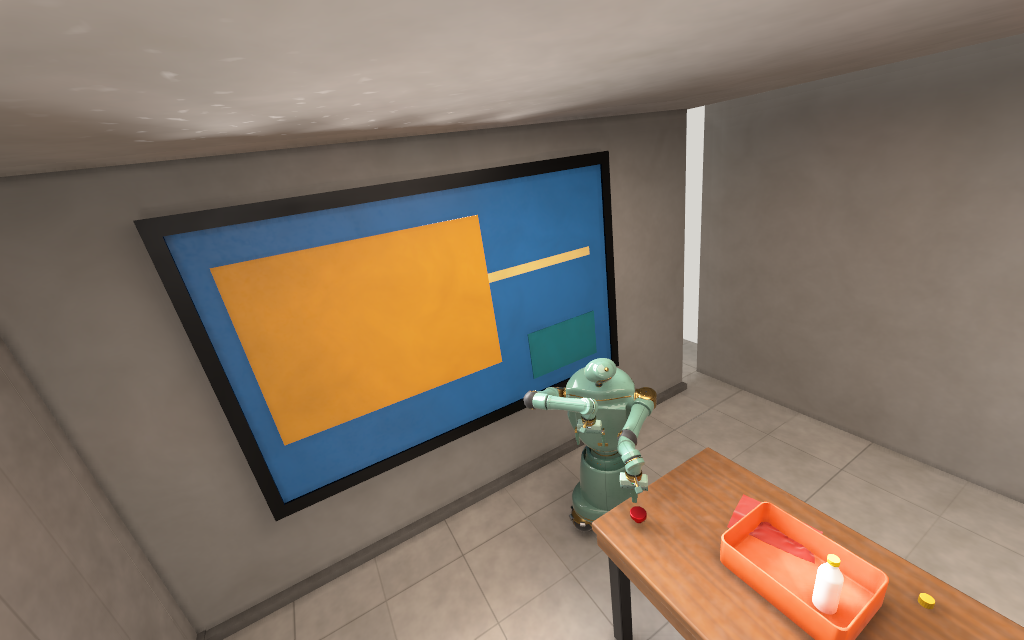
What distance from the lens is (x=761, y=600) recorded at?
1.372 metres

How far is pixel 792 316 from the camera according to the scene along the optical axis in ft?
10.521

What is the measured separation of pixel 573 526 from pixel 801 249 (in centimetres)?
264.7

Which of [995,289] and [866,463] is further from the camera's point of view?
[866,463]

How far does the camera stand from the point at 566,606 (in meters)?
2.189

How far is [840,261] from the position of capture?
2812mm

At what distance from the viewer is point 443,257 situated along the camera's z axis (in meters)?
2.346

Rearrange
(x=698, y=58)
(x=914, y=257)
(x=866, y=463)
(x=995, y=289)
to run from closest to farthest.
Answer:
(x=698, y=58)
(x=995, y=289)
(x=914, y=257)
(x=866, y=463)

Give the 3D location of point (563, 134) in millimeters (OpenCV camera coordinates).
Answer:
(341, -1228, 2620)

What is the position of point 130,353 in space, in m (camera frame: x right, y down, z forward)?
(-1.742, 0.153, 1.807)

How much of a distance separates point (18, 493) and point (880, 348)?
4.577 m

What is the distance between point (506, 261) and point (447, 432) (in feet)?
3.958

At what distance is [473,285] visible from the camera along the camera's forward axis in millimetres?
2489

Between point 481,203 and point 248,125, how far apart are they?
52.09 inches

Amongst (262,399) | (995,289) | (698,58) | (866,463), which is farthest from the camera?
(866,463)

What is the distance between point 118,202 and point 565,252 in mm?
2319

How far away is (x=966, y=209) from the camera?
222.2 centimetres

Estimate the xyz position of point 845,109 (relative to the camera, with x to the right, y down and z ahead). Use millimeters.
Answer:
(2146, -1354, 2546)

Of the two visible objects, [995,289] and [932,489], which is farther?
[932,489]

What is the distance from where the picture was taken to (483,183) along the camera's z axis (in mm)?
2343

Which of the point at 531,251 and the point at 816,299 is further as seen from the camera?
the point at 816,299

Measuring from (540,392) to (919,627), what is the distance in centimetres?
150.4

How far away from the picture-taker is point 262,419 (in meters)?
2.086
